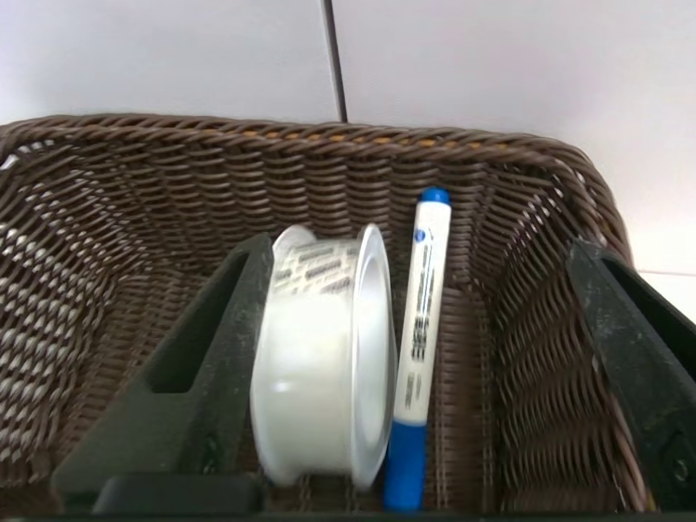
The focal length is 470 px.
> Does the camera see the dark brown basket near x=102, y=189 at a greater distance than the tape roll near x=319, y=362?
yes
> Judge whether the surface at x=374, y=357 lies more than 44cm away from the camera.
no
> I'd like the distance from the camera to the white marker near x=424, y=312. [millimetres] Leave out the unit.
214
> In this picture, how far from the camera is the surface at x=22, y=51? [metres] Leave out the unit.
0.226
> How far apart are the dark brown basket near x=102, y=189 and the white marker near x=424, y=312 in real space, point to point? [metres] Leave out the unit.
0.188
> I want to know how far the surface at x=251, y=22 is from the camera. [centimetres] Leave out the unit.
19.2
